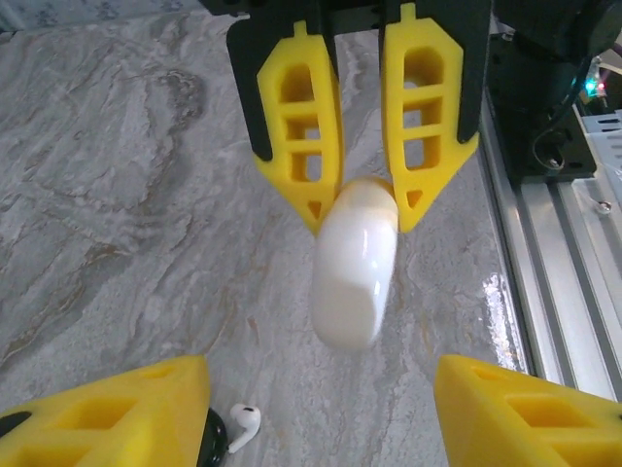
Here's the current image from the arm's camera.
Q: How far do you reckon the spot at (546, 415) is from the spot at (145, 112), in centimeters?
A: 48.0 cm
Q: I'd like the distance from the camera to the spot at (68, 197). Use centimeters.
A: 39.9 cm
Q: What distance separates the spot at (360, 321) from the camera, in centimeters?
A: 11.3 cm
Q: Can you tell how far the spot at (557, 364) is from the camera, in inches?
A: 10.2 in
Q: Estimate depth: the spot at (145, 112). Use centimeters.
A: 44.7 cm
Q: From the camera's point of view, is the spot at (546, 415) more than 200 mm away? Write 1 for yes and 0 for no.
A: 0
